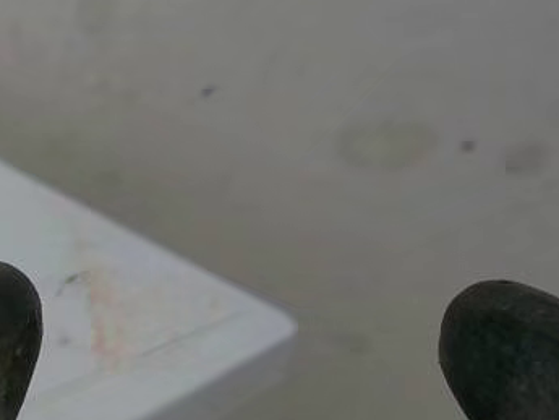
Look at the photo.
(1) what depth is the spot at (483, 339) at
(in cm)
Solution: 9.5 cm
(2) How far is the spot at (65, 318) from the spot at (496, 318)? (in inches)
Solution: 11.2 in
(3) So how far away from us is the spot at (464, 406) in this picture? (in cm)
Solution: 10.0 cm
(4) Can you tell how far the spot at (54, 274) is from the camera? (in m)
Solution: 0.381 m
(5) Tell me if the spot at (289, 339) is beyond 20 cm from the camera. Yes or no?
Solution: Yes
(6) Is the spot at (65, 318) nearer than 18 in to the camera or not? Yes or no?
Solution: Yes
